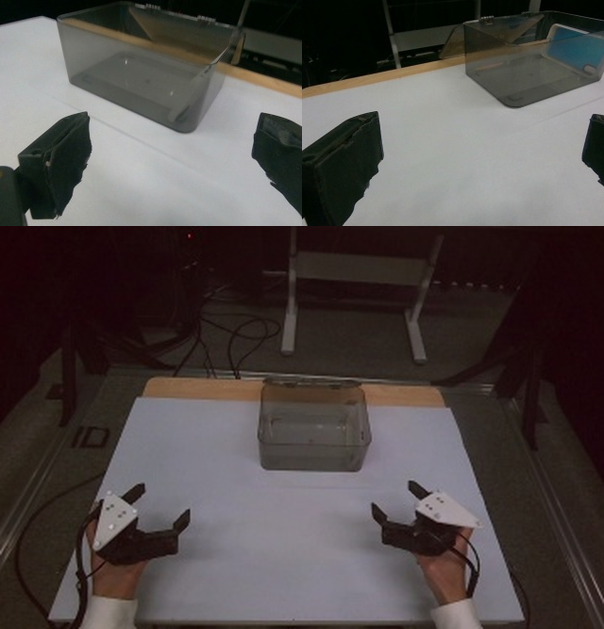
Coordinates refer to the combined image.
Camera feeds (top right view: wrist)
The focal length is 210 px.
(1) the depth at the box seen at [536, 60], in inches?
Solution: 10.9 inches.
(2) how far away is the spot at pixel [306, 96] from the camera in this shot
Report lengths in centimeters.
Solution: 42.5 centimeters.
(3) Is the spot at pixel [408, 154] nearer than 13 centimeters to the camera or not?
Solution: No.
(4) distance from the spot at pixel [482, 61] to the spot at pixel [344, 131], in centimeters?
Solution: 30.1 centimeters.
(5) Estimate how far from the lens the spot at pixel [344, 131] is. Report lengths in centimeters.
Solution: 7.3 centimeters.
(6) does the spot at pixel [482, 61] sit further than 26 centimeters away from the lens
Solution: Yes.
